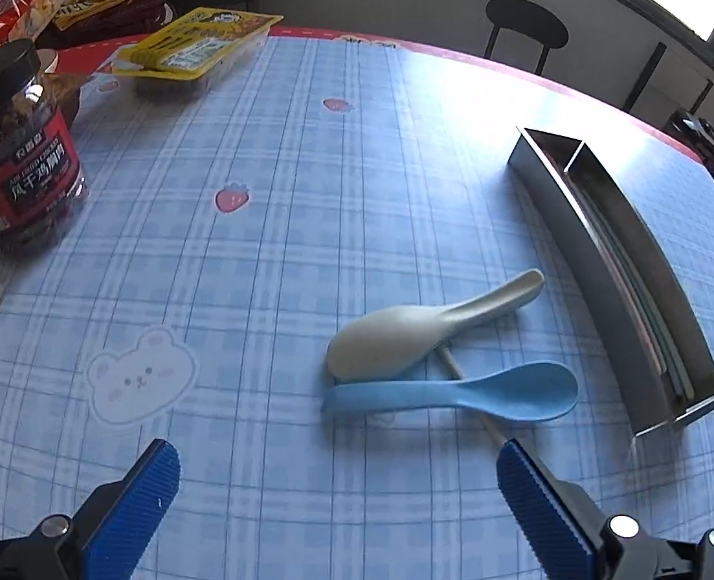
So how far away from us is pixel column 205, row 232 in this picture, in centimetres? 25.4 centimetres.
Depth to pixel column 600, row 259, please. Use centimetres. 25.1 centimetres.
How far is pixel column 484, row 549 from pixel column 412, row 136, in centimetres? 33.3 centimetres.
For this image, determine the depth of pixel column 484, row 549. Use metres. 0.171 metres.
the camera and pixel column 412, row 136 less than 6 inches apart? No.
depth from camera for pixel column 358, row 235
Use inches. 10.7 inches.
